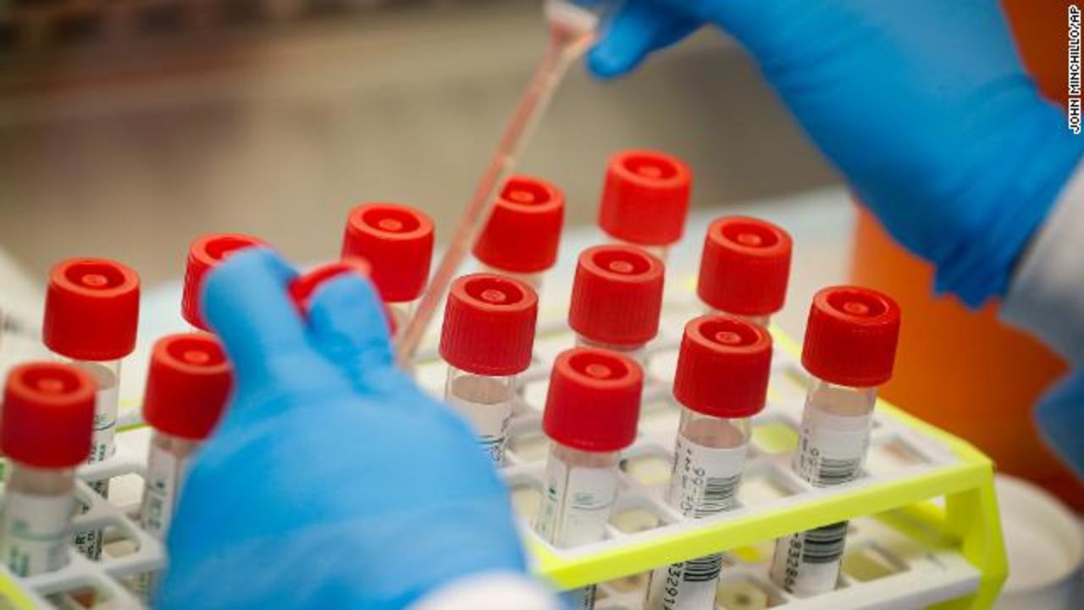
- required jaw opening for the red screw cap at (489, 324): 0.7 inches
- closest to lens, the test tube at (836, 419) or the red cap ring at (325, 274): the red cap ring
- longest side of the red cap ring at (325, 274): 0.6 inches
